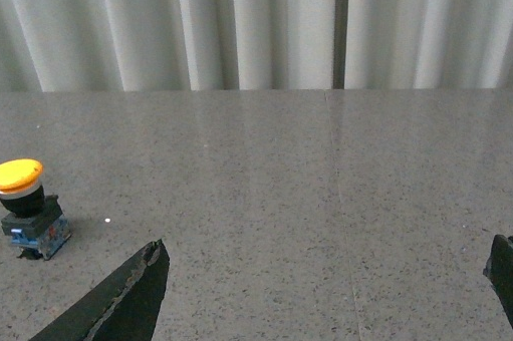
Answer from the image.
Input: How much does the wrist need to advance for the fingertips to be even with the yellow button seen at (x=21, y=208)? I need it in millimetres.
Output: 167 mm.
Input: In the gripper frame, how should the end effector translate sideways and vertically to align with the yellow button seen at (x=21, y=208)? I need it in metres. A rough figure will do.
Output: Shift 0.21 m to the left and 0.11 m down.
